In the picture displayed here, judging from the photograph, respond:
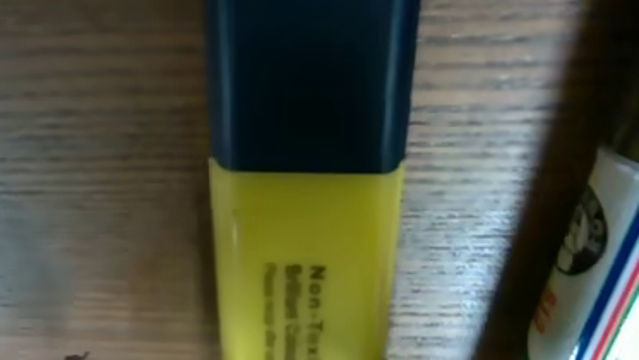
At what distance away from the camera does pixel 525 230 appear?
94 millimetres

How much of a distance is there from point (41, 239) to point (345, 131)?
0.06 m

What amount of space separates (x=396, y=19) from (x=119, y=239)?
0.06 metres

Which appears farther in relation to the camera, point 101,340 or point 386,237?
point 101,340

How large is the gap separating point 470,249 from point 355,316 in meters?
0.03

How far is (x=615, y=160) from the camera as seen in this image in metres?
0.08

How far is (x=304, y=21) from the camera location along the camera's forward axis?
0.06 metres

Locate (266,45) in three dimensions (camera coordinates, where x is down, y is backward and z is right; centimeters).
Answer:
(-1.5, -6.3, -0.6)

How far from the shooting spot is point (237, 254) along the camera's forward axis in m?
0.07

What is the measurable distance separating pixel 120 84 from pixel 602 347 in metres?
0.08

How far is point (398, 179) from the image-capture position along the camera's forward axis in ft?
0.24

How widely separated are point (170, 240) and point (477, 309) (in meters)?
0.05

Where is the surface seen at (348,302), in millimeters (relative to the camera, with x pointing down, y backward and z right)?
(17, -79, 4)

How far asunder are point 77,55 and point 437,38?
0.05 m

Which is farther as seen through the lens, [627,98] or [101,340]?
[101,340]

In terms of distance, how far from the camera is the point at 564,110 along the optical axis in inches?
3.36

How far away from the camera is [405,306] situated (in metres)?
0.10

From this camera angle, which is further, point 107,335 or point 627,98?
point 107,335

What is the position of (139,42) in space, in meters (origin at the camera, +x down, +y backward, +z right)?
(-0.020, -0.078, -0.026)

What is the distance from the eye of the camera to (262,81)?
0.07 metres

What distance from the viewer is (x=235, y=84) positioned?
65mm
